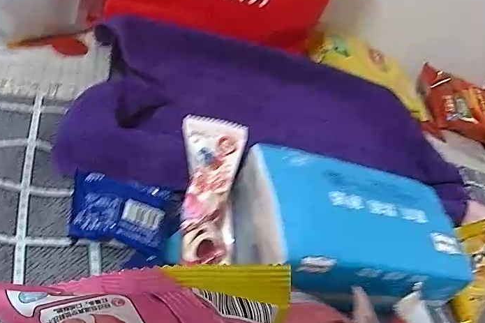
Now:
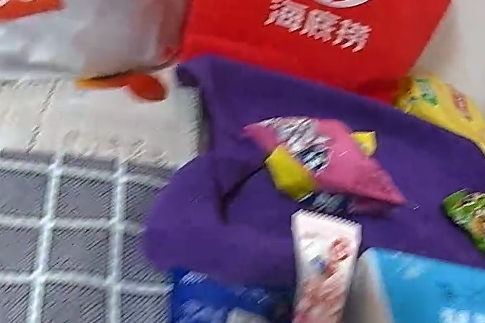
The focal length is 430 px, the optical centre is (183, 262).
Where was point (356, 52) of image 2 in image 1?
[262, 7]
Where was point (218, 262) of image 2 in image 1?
[115, 161]
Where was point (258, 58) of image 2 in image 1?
[171, 17]
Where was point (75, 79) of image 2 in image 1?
[6, 42]
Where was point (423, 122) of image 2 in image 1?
[334, 70]
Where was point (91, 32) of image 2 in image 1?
out of view
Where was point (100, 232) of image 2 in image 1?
[16, 148]
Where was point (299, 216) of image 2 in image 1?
[188, 119]
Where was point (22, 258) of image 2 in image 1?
out of view
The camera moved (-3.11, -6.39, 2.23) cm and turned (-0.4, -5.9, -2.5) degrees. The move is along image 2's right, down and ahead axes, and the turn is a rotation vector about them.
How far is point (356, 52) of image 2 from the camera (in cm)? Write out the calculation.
In image 1: (262, 7)
Lens distortion: too large to triangulate
Depth by eye ≈ 34.5 cm
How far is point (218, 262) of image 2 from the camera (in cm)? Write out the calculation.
In image 1: (115, 161)
Lens distortion: small
Without the rotation = (115, 161) rotated by (0.4, 5.9, 2.5) degrees = (164, 157)
Disparity in y = 157 − 262 = -105 px
Pixels from centre = 157 − 262 = -105 px
Depth = (focal length × move down − pixels from centre × move ahead) ÷ disparity = (430 × (-6.39) − (-105) × 2.23) ÷ (-105) = (-2747.7 − (-234.15)) ÷ (-105) = -2513.55 ÷ (-105) = 23.9 cm
